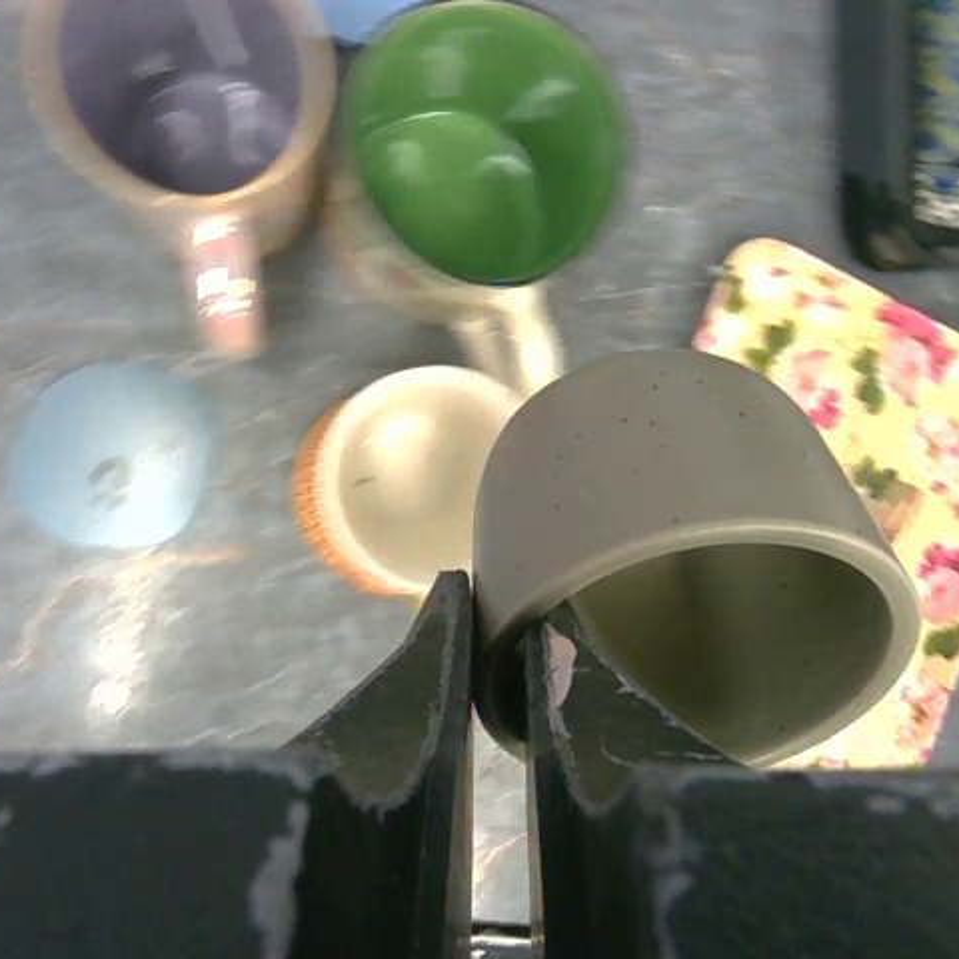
If the green-lined mug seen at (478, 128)'s image x-coordinate (increasing rightward) were mistakenly reported using the blue disc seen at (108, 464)'s, would the value be too large or too small? Too small
If the robot clears objects from right to left in the image, which does it pick first, the green-lined mug or the blue disc? The green-lined mug
